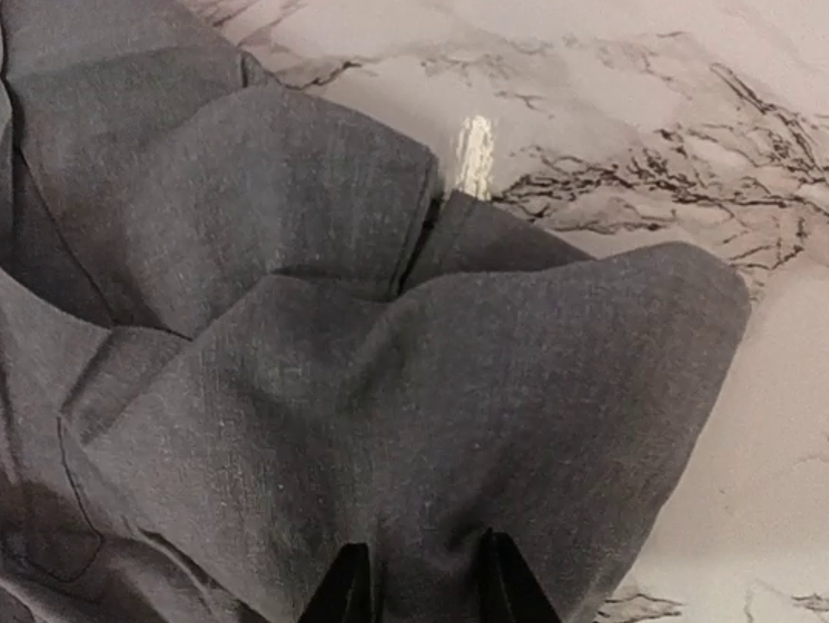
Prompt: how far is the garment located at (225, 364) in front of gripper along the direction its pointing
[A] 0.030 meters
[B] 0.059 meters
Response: A

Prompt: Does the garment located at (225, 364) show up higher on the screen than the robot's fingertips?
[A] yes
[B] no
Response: A

